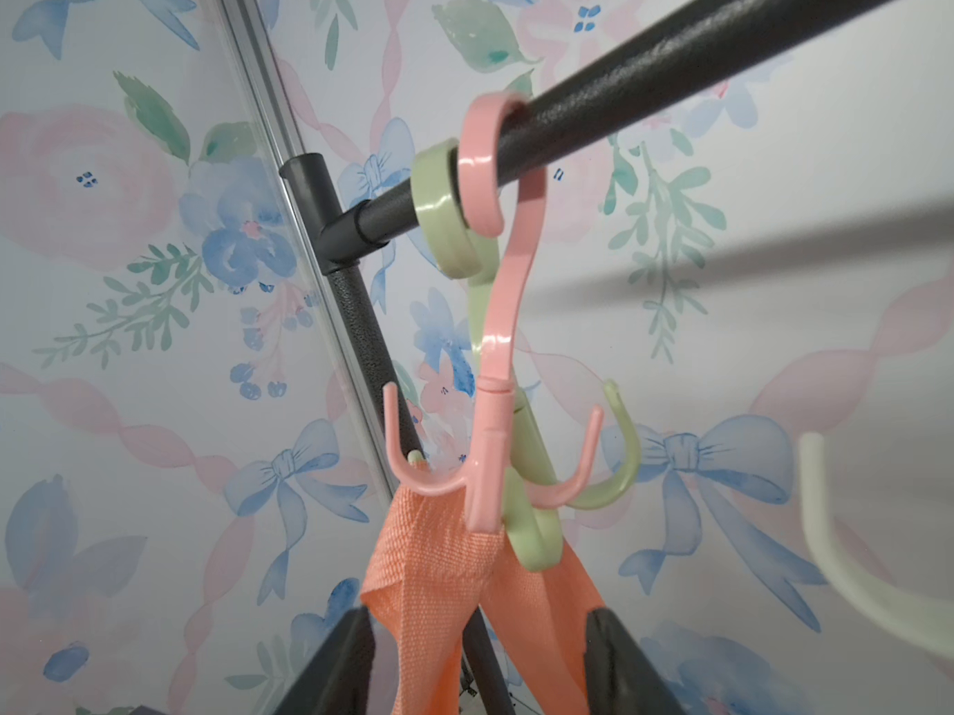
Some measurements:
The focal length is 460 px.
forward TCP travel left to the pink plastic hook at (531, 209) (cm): 7
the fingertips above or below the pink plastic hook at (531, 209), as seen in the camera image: below
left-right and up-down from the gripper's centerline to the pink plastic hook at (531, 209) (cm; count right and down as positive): 1, -7
